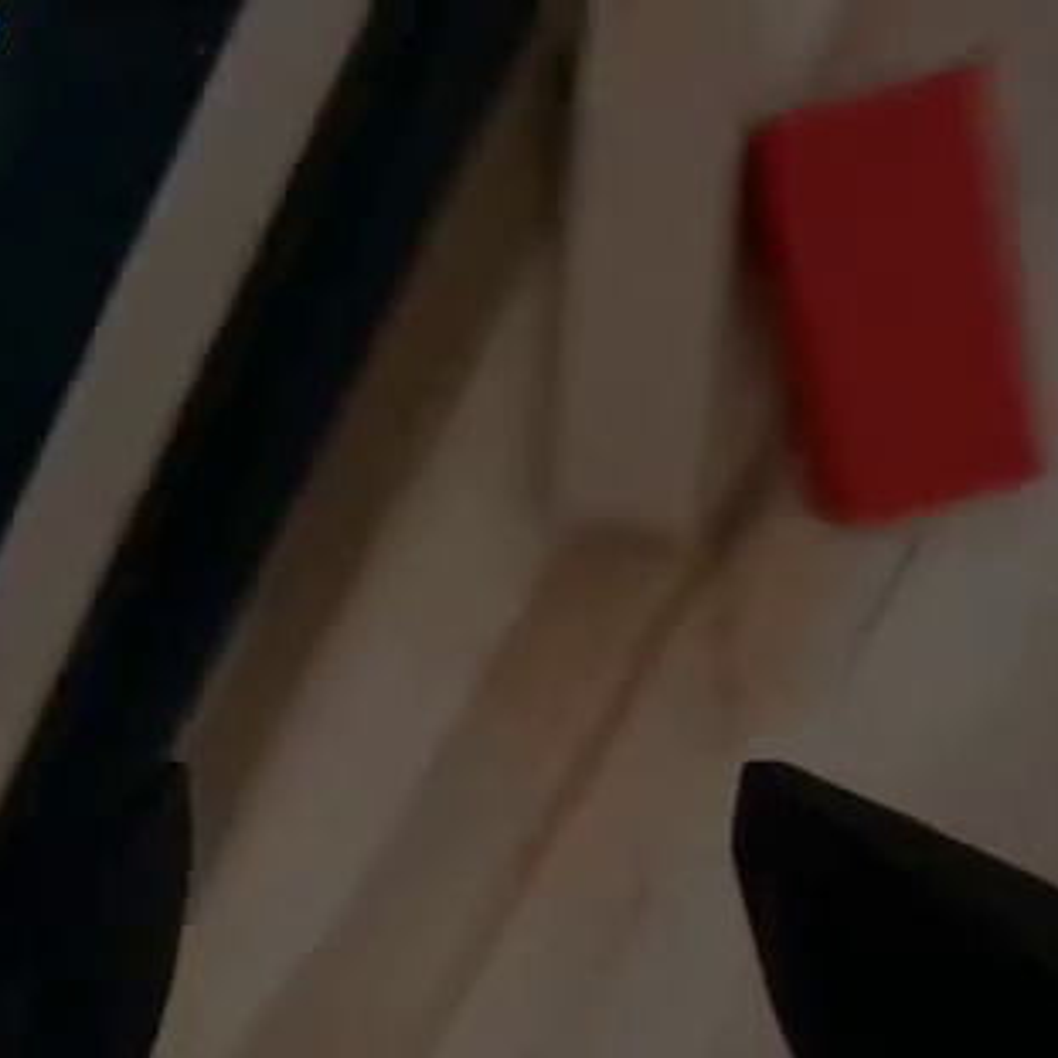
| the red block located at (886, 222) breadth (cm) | 3.1 |
